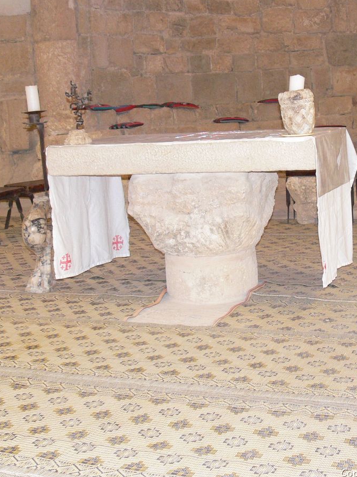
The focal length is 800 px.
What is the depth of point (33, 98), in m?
5.407
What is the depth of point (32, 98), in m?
5.407
